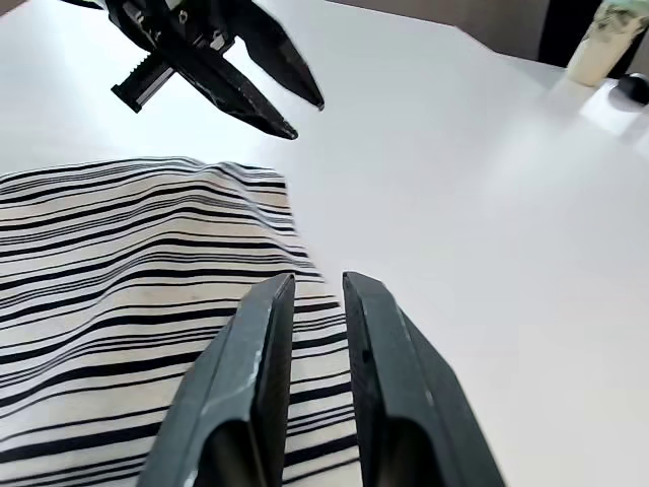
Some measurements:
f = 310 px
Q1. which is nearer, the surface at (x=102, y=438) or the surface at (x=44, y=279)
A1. The surface at (x=102, y=438), by the look of it.

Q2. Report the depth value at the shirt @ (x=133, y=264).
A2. 16.9 cm.

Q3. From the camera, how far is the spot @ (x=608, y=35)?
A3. The spot @ (x=608, y=35) sits about 53.7 cm away.

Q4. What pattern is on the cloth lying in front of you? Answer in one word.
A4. Striped

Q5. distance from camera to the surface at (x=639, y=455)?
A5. 15.2 cm from the camera.

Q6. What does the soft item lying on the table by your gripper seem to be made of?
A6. It seems to be made of fabric.

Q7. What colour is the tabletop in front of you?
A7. White or very pale grey

